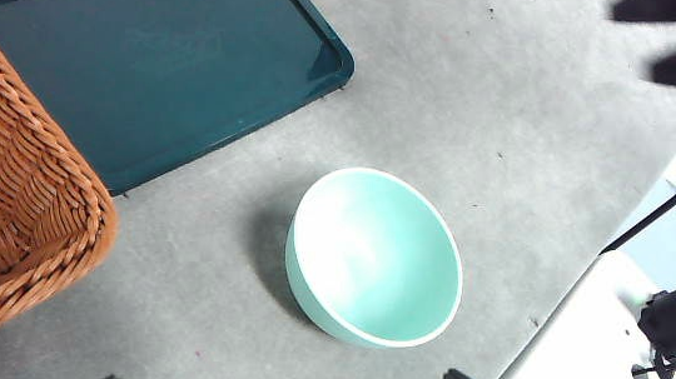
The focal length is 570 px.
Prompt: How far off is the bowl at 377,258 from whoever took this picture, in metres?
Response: The depth is 0.423 metres.

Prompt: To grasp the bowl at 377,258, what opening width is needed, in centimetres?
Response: Just about 11.9 centimetres.

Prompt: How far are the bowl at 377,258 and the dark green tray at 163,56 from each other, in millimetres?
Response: 214 millimetres or so.

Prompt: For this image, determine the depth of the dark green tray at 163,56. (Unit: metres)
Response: 0.410 metres, roughly.

